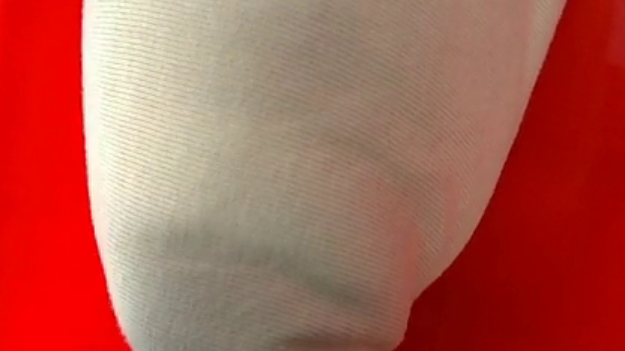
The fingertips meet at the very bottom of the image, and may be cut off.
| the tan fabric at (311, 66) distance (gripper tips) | 8 centimeters |
